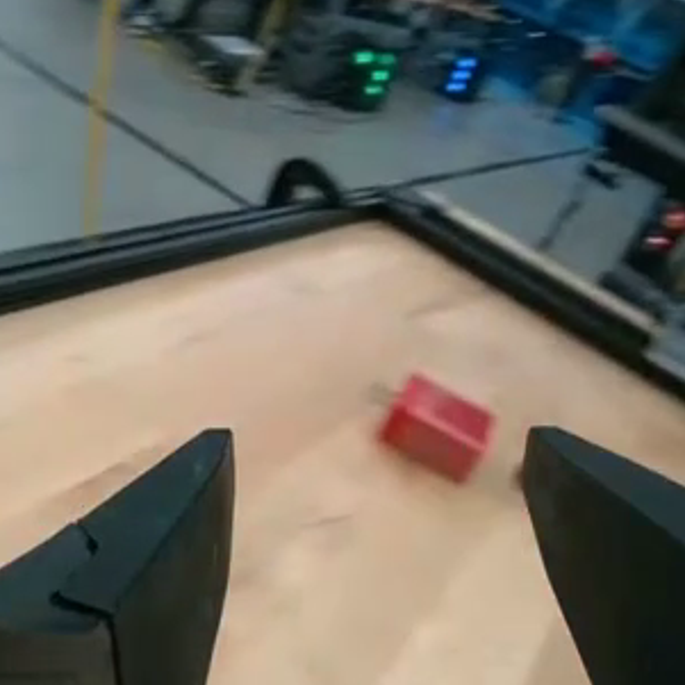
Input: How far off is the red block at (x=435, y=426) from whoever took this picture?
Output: about 397 millimetres
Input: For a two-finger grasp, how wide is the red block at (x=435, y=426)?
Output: about 54 millimetres
